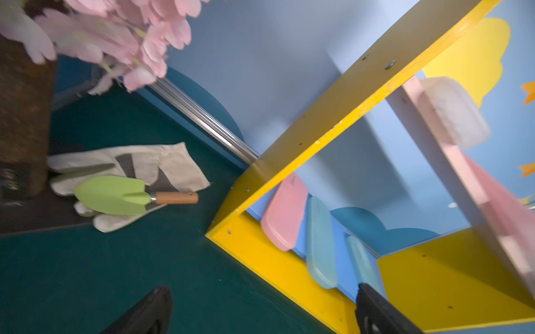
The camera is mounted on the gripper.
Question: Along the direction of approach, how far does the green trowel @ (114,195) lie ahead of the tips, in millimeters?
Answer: 207 mm along the approach axis.

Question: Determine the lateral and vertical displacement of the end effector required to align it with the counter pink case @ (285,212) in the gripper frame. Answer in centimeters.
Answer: The alignment correction needed for the counter pink case @ (285,212) in the gripper frame is 4.0 cm to the right and 12.1 cm down.

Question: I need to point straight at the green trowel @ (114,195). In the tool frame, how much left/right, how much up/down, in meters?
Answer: In the gripper frame, pointing the fingers straight at the green trowel @ (114,195) calls for a shift of 0.250 m to the left and 0.072 m down.

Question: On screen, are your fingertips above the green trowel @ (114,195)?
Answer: No.

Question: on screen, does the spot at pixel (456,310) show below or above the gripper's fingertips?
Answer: In the shot, the spot at pixel (456,310) is below the gripper's fingertips.

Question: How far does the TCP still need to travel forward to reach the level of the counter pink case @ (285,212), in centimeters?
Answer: About 22.9 cm.

